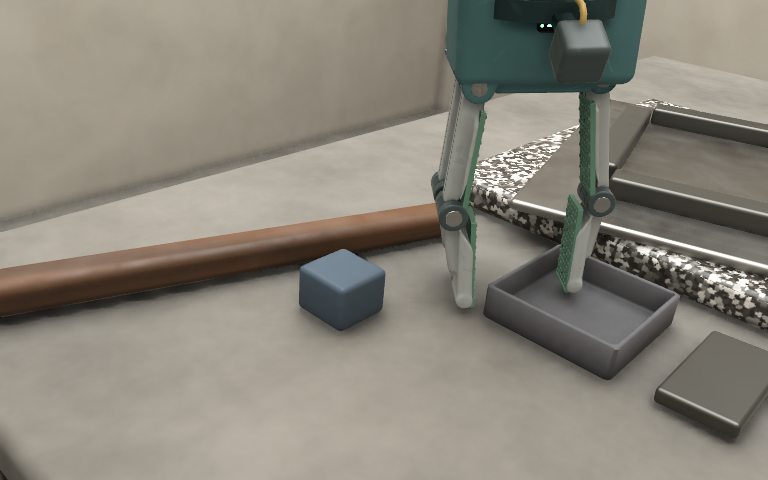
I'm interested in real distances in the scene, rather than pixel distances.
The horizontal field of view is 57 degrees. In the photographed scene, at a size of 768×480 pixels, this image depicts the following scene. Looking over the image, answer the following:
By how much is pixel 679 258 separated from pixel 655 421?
17.4 cm

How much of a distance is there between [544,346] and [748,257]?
0.621 feet

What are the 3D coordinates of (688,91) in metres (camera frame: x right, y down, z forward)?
(0.492, -0.240, 1.143)

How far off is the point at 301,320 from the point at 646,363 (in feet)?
0.762

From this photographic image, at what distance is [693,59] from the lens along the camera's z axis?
2.718 meters

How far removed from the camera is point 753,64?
258.1cm

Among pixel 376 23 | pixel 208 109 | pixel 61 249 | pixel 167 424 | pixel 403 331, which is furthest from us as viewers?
pixel 376 23

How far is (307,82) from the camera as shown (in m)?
2.926

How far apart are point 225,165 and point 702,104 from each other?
200.0 centimetres

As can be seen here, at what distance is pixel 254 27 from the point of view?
2.630 m

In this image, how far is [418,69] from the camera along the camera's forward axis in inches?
134.88

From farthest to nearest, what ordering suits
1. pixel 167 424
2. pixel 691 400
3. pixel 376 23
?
pixel 376 23 > pixel 691 400 > pixel 167 424

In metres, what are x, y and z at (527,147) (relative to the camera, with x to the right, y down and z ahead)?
(0.152, -0.098, 0.751)

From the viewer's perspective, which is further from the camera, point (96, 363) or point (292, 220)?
point (292, 220)

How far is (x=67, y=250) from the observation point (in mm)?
540

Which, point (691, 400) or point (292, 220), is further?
point (292, 220)

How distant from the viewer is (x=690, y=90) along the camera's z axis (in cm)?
115.0

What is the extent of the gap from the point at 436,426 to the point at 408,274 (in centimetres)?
16.9

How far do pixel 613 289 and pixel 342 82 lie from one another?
2.666m

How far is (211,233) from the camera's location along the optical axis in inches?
22.94

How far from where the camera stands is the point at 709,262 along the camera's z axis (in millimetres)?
545

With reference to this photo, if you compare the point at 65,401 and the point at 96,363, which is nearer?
the point at 65,401

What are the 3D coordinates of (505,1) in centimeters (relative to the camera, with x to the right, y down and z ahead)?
(6.8, -13.3, 39.4)
